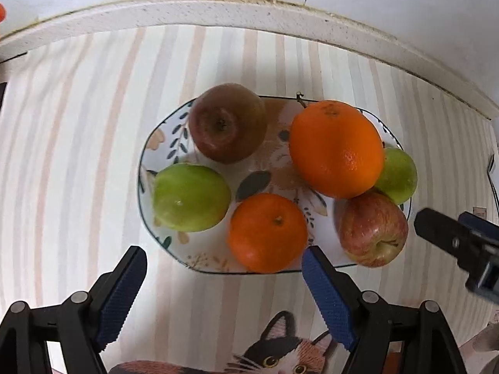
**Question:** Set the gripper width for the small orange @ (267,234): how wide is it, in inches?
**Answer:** Approximately 2.3 in.

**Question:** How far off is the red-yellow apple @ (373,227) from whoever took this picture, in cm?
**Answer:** Approximately 15.2 cm.

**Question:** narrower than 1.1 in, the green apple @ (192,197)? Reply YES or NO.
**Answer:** NO.

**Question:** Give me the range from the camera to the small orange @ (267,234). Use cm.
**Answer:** Approximately 16.0 cm.

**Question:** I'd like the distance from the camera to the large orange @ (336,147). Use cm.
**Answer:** Approximately 15.4 cm.

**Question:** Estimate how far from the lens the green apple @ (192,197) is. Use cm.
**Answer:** Approximately 16.3 cm.

